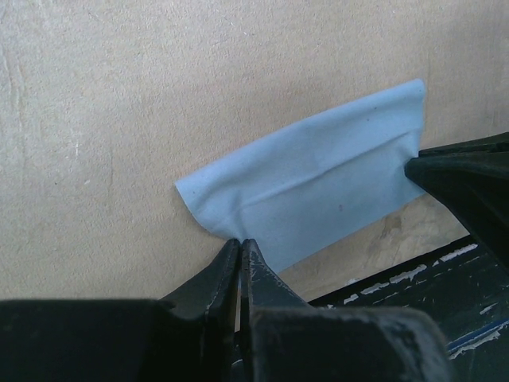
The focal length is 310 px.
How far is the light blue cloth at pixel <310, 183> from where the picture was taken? about 15.8 cm
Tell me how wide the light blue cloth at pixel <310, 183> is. about 6.7 cm
